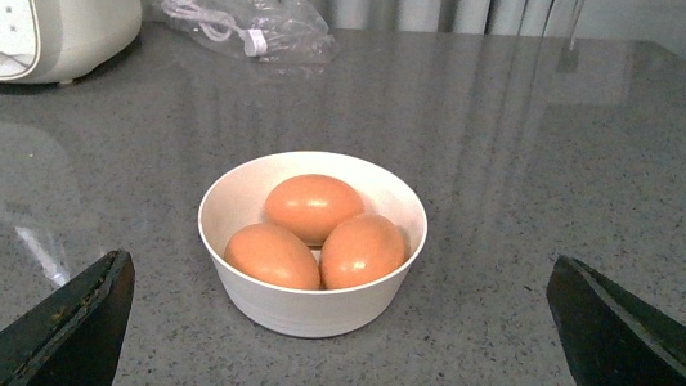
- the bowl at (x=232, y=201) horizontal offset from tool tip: 42 millimeters left
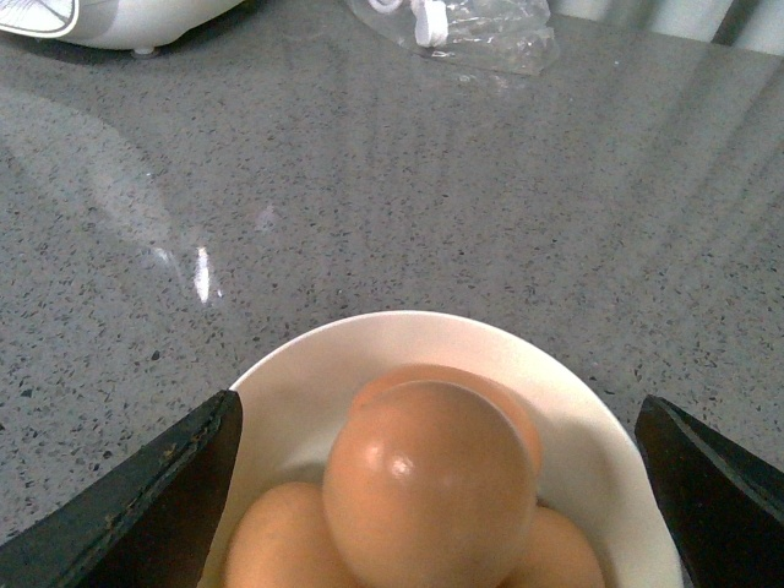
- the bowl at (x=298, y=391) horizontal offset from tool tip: 35 millimeters left
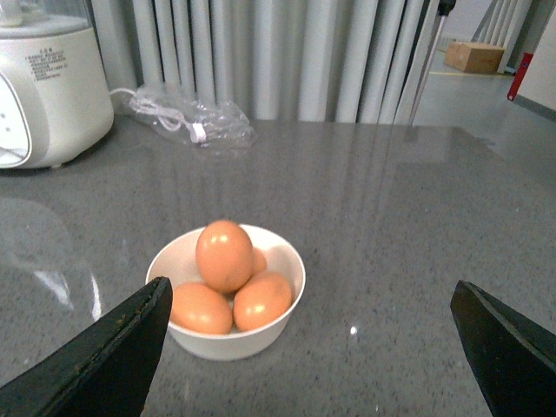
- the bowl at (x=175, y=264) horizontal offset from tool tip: 93 millimeters left
